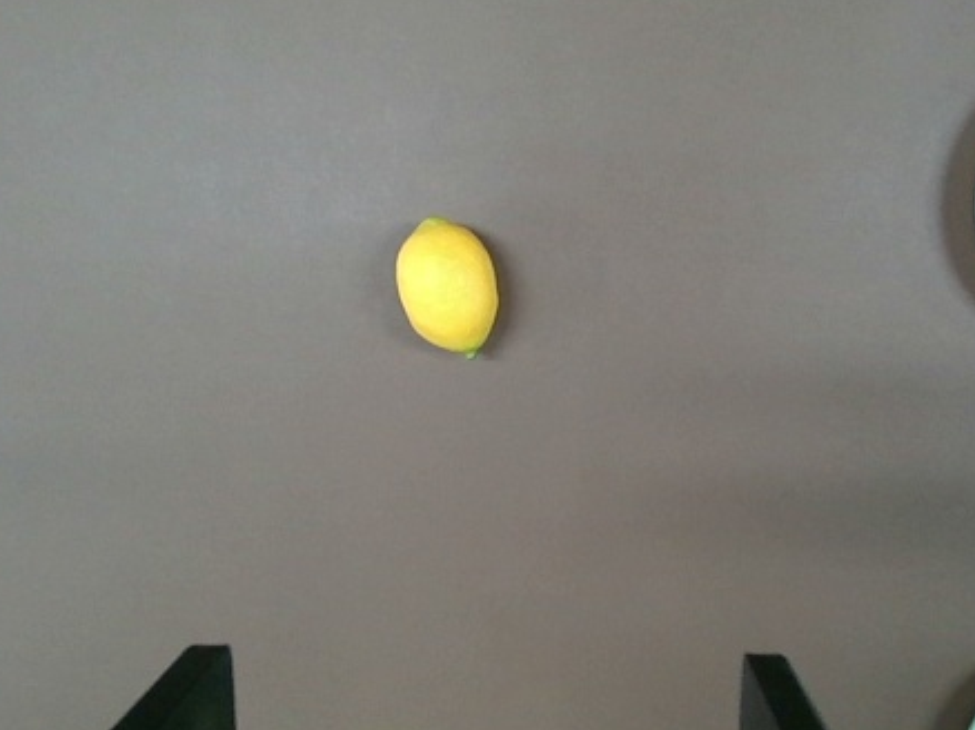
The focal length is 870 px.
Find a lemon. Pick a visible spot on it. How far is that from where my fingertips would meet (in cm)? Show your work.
Where the fingertips would meet: pixel (489, 696), depth ≈ 16.4 cm
Lemon: pixel (446, 285), depth ≈ 54.4 cm
Ahead = object depth − fingertip depth = 54.4 − 16.4 = 38.0 cm
Right of the fingertips ≈ -5.1 cm
Down from the fingertips ≈ -11.5 cm
Straight-line distance = √(ahead² + right² + down²) = √(38.0² + (-5.1)² + (-11.5)²) = 40.0 cm
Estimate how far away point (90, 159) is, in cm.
59.2
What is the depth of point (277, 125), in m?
0.58
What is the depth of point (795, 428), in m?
0.60
